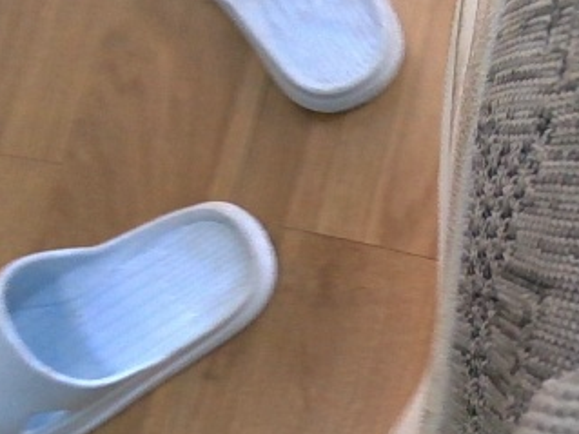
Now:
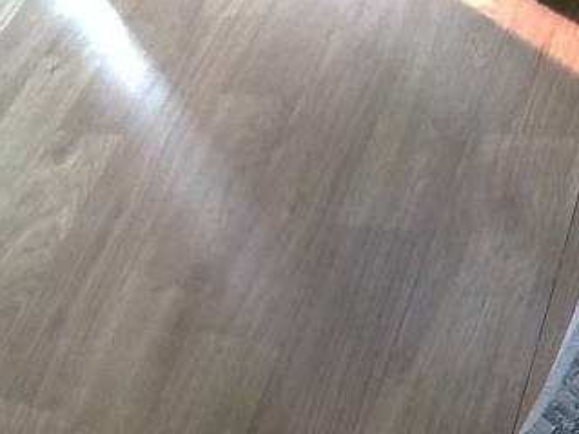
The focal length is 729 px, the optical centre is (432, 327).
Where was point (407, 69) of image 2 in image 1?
out of view
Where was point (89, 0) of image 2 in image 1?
out of view
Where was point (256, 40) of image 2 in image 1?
out of view
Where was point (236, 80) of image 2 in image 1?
out of view
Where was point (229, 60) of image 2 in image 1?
out of view
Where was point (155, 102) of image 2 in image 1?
out of view
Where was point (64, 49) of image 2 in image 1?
out of view
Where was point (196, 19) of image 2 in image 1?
out of view
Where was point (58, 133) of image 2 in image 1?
out of view
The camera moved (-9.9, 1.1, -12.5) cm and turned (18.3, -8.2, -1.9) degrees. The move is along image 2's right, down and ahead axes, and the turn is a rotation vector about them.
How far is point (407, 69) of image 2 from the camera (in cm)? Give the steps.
Same point in image 1: out of view, so can't triangulate
Depth by eye ≈ 79.7 cm
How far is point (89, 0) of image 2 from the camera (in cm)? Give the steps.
Same point in image 1: out of view, so can't triangulate
Depth by eye ≈ 104.1 cm
